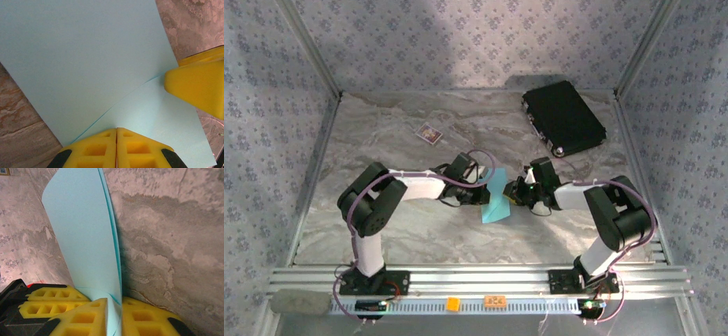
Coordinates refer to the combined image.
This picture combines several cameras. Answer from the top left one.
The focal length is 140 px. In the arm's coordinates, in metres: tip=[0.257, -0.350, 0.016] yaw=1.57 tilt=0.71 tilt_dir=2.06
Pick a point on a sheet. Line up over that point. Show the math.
Sheet: at (87, 52)
Spot straight below the gripper: (114, 135)
Offset right in the picture ≈ -0.019 m
Offset up in the picture ≈ 0.054 m
Picture right, in the arm's axes = (cos(yaw), sin(yaw)) = (cos(1.57), sin(1.57)) = (0.001, 1.000)
Picture up, in the arm's axes = (-sin(yaw), cos(yaw)) = (-1.000, 0.001)
Move = offset right × picture right + offset up × picture up = -0.019 × (0.001, 1.000) + 0.054 × (-1.000, 0.001) = (-0.054, -0.019) m
New position = tip + move = (0.257, -0.350) + (-0.054, -0.019) = (0.203, -0.369) m
Length of the move = √((-0.054)² + (-0.019)²) = 0.057 m
Lined up to begin with (within 0.02 m)? 0.057 ≥ 0.02, so no
